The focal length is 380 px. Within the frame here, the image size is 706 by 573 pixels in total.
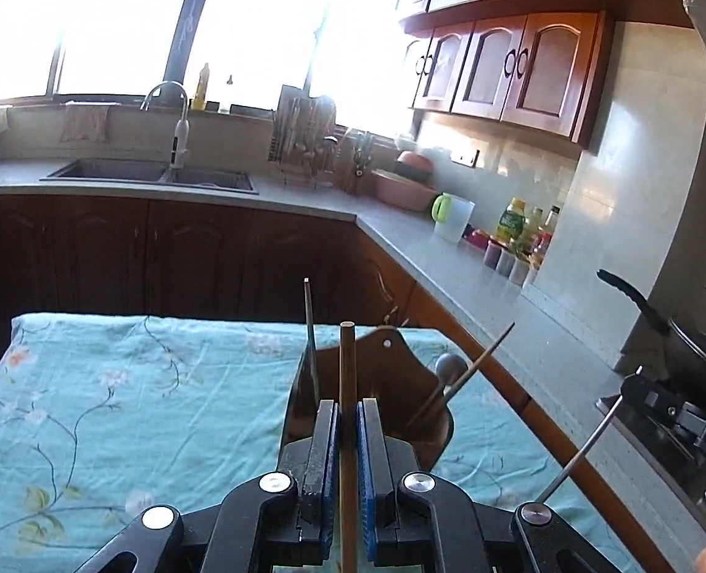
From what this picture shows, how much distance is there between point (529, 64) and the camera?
0.928 metres

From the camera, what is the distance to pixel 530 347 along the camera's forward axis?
0.704 meters

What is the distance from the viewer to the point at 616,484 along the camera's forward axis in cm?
40.0

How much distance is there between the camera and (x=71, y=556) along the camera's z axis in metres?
0.194

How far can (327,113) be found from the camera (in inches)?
59.62

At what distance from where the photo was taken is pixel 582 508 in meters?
0.395

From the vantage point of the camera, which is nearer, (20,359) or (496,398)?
(20,359)

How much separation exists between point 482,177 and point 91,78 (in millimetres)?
1910

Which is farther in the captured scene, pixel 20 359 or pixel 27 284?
pixel 27 284

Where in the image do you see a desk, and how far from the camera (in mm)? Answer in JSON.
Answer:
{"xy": [128, 402], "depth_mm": 386}

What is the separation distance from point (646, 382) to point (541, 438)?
463mm

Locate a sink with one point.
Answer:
[150, 174]

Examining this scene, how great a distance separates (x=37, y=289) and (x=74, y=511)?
1.178 m

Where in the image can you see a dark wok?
(689, 353)

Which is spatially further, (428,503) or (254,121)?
(254,121)

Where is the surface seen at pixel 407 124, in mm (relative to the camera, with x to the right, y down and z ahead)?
(308, -908, 1985)

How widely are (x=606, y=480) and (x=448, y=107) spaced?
1.313m

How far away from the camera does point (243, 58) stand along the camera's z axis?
5.120 feet

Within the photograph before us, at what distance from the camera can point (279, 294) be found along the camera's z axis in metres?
1.378

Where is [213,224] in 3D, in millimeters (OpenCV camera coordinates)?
(-457, -208, 1183)
